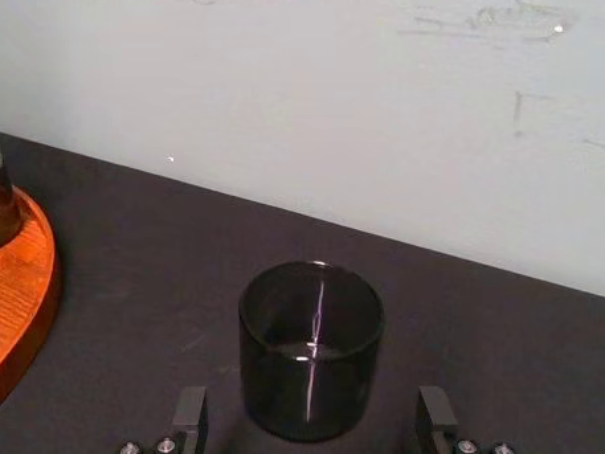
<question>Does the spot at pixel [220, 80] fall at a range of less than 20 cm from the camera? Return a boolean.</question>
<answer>false</answer>
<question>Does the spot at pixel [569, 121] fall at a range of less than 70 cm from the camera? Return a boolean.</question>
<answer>true</answer>
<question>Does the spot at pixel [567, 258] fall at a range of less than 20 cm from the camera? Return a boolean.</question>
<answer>false</answer>
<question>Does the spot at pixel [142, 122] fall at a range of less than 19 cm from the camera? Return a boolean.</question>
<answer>false</answer>
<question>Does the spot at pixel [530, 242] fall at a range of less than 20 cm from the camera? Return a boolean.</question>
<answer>false</answer>
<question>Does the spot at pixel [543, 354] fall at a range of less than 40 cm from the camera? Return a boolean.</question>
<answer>true</answer>
